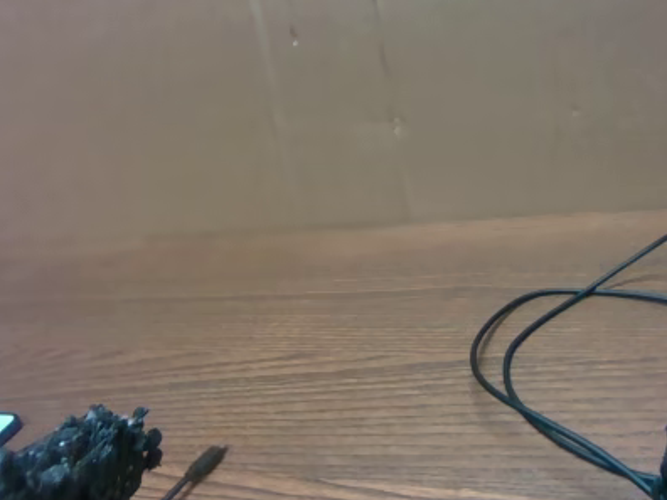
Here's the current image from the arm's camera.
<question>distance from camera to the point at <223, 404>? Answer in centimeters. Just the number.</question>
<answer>42.7</answer>
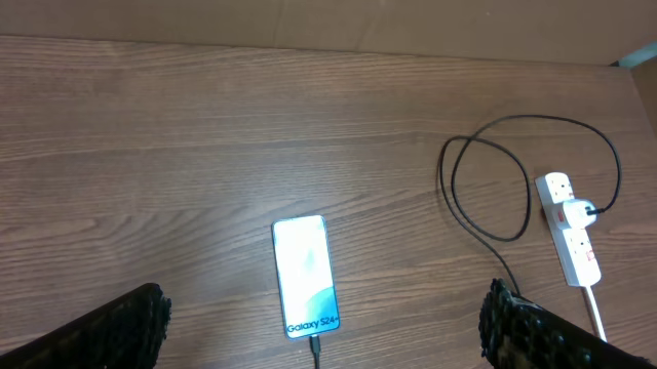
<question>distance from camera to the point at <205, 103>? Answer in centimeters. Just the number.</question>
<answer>49.2</answer>
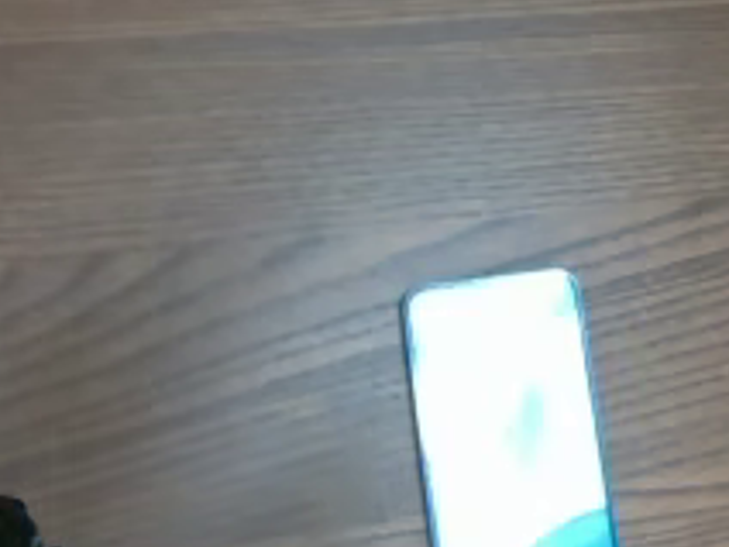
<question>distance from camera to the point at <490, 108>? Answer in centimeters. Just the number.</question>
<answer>50.4</answer>
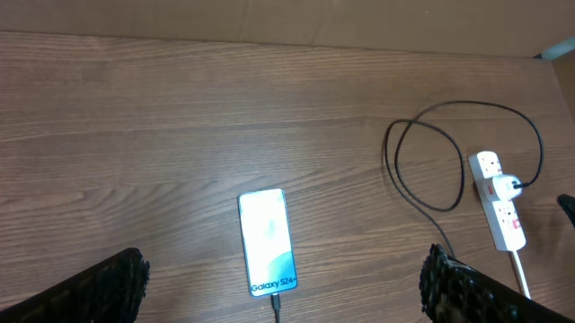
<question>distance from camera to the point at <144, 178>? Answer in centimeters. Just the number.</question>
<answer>44.2</answer>
